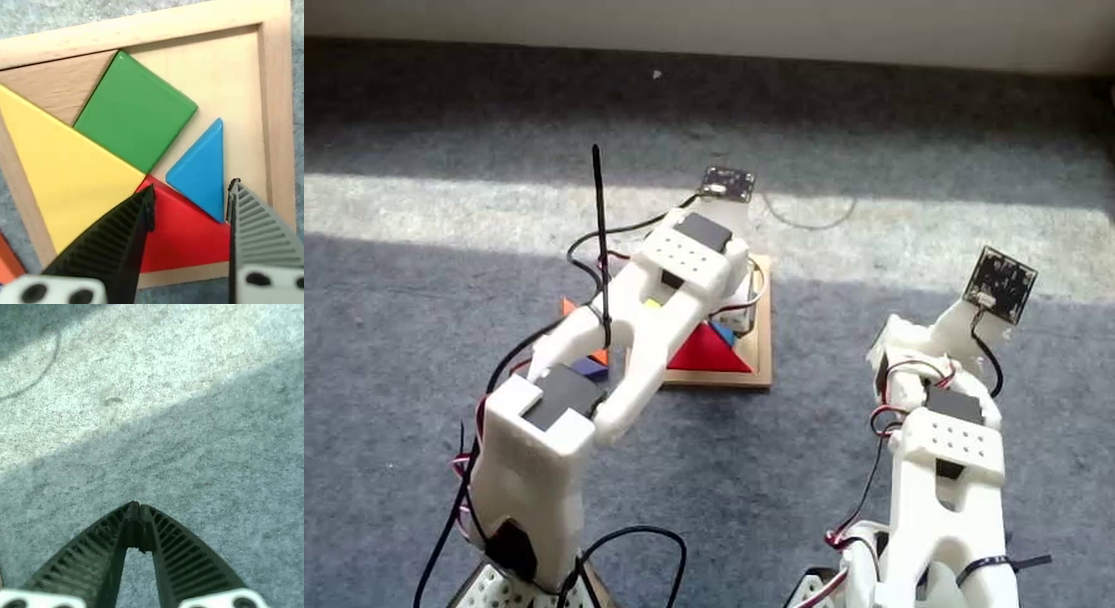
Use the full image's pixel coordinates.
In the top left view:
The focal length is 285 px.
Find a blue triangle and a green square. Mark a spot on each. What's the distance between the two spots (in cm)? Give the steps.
Blue triangle: at (201, 171), depth ≈ 11.5 cm
Green square: at (135, 113), depth ≈ 11.0 cm
Difference in the image plane ≈ 3.5 cm
Depth difference = 11.5 - 11.0 = 0.5 cm
Total distance = √(difference in the image plane² + depth difference²) = √(3.5² + 0.5²) = 3.5 cm
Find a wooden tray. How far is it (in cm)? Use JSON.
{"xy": [277, 95], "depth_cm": 11.0}
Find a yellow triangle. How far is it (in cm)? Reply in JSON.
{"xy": [63, 171], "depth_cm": 11.8}
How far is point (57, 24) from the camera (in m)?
0.108
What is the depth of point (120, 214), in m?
0.105
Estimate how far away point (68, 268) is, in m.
0.082
